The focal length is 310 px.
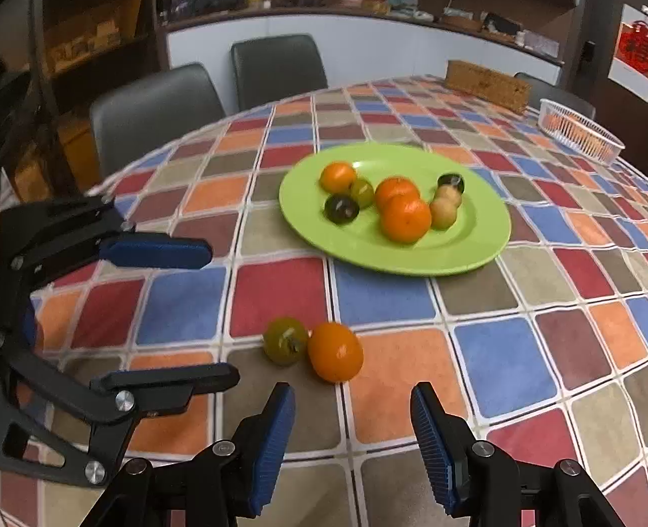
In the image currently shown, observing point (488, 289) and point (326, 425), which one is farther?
point (488, 289)

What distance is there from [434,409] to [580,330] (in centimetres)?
19.8

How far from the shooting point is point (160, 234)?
147mm

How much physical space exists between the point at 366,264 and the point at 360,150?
0.633ft

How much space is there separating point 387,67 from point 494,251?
67.00 inches

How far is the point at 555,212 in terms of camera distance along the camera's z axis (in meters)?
0.310

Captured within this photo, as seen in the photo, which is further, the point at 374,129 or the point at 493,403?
the point at 374,129

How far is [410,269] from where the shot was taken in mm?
206

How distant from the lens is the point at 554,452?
4.90 inches

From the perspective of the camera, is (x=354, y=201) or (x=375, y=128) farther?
(x=375, y=128)

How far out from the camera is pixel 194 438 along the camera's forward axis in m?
0.145

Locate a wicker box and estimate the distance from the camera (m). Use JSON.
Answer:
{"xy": [489, 84], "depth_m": 0.689}

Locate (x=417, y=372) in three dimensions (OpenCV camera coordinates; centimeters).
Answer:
(5.6, 6.5, 17.3)

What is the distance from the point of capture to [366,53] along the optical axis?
4.306 feet

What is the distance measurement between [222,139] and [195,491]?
0.486 metres

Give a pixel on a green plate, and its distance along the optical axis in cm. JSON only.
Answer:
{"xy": [479, 252], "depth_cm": 22.3}

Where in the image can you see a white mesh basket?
(579, 131)

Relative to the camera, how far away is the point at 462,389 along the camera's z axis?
0.533 feet

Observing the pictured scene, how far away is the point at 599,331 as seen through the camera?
185 mm

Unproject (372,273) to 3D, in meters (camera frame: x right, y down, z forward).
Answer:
(0.037, 0.007, 0.230)

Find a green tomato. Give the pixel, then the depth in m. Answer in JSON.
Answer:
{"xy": [286, 341], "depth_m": 0.166}
